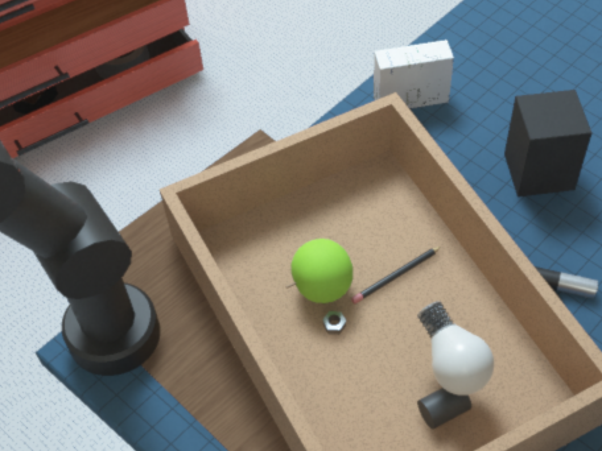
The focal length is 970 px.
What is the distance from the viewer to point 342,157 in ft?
3.319

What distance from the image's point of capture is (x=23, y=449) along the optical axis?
5.063ft

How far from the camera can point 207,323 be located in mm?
928

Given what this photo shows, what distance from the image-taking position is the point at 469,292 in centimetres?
93.1

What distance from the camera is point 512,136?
991 mm

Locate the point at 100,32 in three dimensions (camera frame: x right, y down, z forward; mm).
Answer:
(-364, -353, 1820)

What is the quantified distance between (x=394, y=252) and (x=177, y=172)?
3.161 feet

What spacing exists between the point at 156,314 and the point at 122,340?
0.043m

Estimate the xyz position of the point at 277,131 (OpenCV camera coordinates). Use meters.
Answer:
(-0.044, -0.184, 1.911)

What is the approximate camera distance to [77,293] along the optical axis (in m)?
0.787

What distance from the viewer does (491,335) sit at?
90.2 centimetres

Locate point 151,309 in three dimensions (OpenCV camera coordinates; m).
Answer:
(-0.137, 0.077, 0.901)

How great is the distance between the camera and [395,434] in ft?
2.783

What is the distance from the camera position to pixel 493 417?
2.797ft
